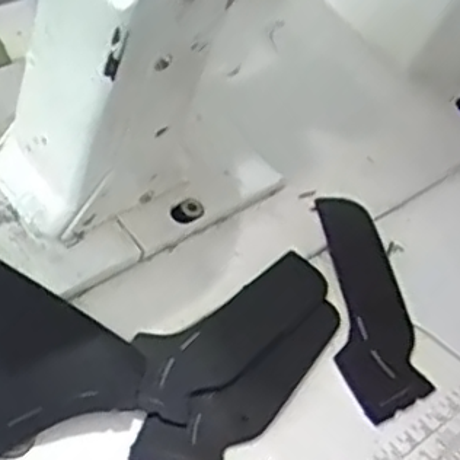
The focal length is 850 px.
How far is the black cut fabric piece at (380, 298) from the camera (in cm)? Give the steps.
Endpoints: (322, 198), (397, 412)
Physical size ~ 10.8 cm
Apparent size = sqrt((397 - 322)**2 + (412 - 198)**2) = 227 px
Distance from the camera = focal length * physical size / apparent size = 850 * 10.8 / 227 = 40.4 cm
